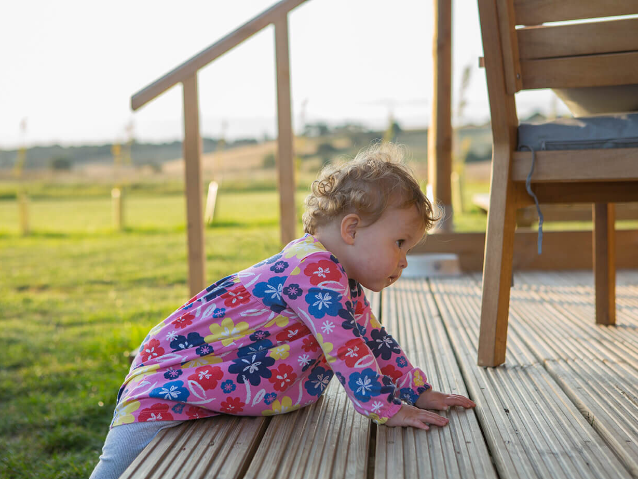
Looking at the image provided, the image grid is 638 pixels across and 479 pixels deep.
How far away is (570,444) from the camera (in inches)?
36.7

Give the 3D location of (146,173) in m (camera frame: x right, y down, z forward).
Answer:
(-3.14, -1.19, 10.51)

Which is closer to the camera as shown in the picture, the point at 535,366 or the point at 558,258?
the point at 535,366

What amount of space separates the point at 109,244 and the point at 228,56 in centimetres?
493

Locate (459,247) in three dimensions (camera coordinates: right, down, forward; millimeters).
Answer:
(689, 40, 2831)

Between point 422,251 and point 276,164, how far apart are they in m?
0.99

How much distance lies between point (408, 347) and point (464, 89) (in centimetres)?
578

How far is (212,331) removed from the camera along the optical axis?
1110 millimetres

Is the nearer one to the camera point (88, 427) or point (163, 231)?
point (88, 427)

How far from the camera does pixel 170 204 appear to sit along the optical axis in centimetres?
1031

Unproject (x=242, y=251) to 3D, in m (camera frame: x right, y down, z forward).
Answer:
(-0.76, 0.12, 5.69)

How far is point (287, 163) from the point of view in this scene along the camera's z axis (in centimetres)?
217

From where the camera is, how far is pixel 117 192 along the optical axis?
759 centimetres

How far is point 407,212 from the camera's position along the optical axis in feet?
3.75

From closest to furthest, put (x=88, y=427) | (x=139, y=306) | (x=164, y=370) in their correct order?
1. (x=164, y=370)
2. (x=88, y=427)
3. (x=139, y=306)

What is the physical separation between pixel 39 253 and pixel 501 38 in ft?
19.2

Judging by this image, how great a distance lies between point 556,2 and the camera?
1.26 metres

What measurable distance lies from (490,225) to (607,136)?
0.32 metres

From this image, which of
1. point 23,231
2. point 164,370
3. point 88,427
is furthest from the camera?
point 23,231

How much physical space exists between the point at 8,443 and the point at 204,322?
0.89 meters

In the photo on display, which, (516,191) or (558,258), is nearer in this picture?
(516,191)

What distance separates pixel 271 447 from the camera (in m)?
0.95

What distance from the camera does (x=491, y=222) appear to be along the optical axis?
138 cm
